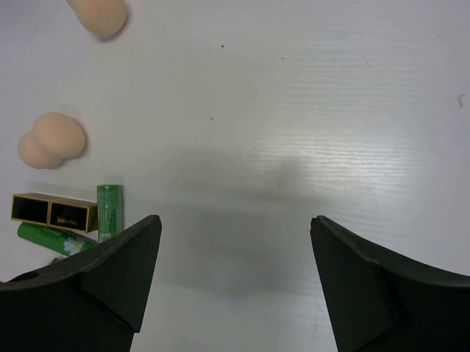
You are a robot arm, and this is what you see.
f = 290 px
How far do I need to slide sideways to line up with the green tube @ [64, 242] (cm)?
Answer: Close to 14.7 cm left.
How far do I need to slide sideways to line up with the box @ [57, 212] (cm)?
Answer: Close to 14.9 cm left.
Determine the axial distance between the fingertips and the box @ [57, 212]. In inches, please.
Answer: Around 2.2 in forward.
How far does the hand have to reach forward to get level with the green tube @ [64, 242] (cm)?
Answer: Close to 4.0 cm.
